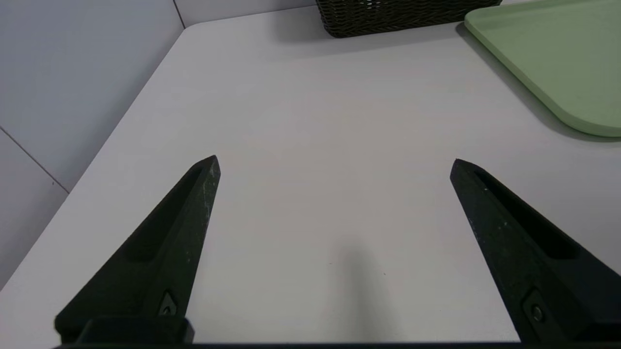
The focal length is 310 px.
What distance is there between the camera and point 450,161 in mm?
244

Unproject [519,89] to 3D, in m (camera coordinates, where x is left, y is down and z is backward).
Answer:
(-0.202, -0.083, -0.298)

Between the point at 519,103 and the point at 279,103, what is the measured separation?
0.23m

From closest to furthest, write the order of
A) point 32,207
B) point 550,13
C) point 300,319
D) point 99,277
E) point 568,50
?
point 99,277
point 300,319
point 32,207
point 568,50
point 550,13

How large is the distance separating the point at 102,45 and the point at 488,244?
17.01 inches

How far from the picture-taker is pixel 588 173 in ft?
0.71

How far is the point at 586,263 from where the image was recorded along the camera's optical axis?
7.3cm

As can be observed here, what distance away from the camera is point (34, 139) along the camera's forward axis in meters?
0.27

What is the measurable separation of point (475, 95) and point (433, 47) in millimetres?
116

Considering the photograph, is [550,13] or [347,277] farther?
[550,13]

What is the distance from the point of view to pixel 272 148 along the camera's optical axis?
0.28 m

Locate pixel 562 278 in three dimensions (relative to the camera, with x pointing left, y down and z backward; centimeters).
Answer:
(-5.6, 2.3, -6.9)

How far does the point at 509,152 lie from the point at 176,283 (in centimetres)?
25.3

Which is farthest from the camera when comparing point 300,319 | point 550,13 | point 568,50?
point 550,13

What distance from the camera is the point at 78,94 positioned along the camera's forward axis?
0.32 metres

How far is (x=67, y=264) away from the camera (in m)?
0.22

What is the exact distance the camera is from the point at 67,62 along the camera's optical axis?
1.015ft

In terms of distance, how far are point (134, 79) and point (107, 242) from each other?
267 mm

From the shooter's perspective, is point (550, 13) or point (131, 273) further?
point (550, 13)

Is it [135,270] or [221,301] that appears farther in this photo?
[221,301]

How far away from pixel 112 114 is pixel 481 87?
0.41 m

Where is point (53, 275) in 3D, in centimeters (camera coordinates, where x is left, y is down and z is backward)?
(18.1, 7.0, -21.9)

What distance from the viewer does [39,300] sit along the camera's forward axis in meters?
0.21
